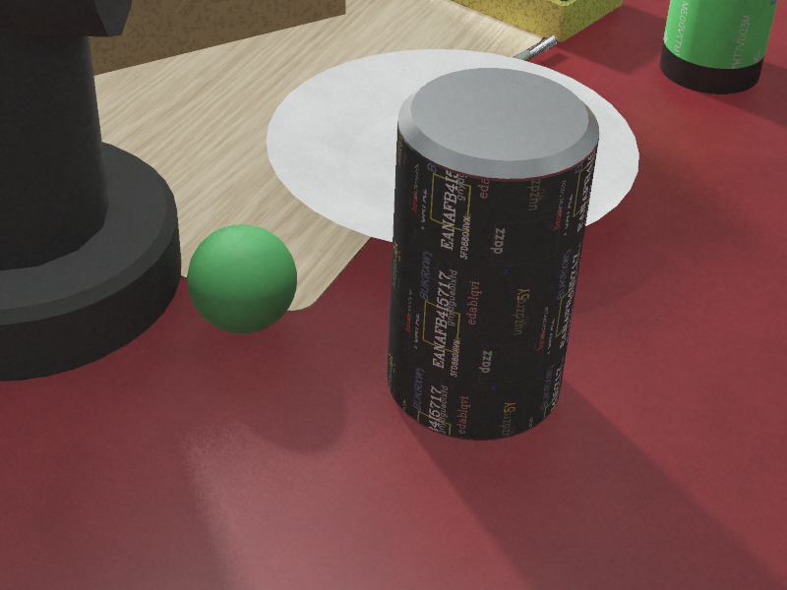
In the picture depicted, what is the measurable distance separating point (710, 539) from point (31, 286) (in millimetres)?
259

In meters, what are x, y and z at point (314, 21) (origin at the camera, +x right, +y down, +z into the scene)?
(-0.044, -0.151, 0.733)

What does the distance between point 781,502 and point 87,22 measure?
0.289m

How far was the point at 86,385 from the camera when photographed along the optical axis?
50.2 cm

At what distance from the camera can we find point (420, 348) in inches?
18.29

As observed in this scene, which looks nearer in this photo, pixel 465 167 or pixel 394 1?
pixel 465 167

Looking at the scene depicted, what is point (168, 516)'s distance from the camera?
1.487ft

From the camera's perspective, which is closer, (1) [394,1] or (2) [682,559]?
(2) [682,559]

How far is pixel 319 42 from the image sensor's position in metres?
0.715

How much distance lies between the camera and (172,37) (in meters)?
0.692

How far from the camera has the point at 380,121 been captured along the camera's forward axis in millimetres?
647

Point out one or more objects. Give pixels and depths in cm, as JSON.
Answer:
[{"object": "ball", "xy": [242, 278], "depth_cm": 49.8}]

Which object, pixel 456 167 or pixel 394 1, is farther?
pixel 394 1

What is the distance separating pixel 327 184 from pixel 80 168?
0.428ft

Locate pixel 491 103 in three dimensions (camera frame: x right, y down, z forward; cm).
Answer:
(3.2, -6.3, 43.6)

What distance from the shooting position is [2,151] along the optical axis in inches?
18.35

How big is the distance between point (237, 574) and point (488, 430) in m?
0.105

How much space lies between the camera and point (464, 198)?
416 mm
